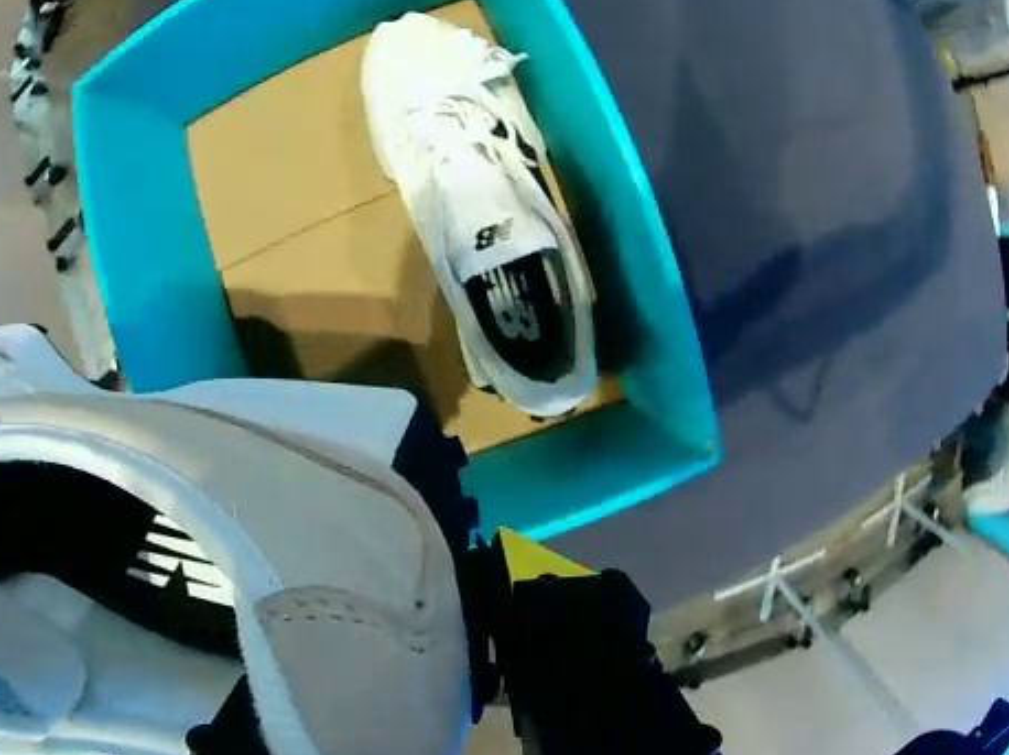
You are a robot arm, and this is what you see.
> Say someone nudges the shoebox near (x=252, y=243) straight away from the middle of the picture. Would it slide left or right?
Left
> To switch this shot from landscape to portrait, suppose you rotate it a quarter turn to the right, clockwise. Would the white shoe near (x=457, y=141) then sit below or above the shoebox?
Below
